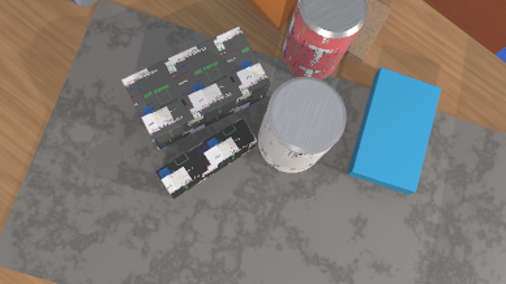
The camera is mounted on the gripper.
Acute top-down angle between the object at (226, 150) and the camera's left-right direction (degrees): 34
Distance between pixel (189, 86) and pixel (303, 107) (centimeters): 12.7
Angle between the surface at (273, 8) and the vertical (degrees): 0
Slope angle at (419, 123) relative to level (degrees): 0
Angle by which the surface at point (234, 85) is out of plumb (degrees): 90
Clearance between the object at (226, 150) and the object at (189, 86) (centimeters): 1.8
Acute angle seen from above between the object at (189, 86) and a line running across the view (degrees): 28
